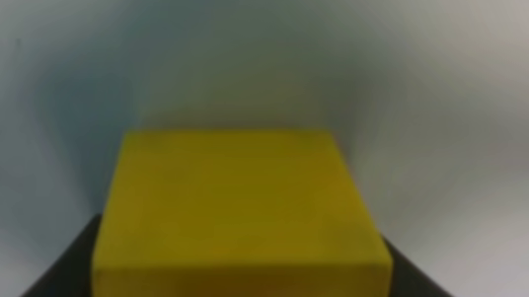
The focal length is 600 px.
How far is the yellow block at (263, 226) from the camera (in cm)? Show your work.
Real span ~ 3.9 cm
Opposite edges: (102, 226), (373, 226)
Span in the image = 373 - 102 = 271 px
Depth = focal length * real span / span in the image = 600 * 3.9 / 271 = 8.6 cm
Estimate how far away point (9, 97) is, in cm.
11.6
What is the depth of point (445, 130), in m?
0.121
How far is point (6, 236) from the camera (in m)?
0.129
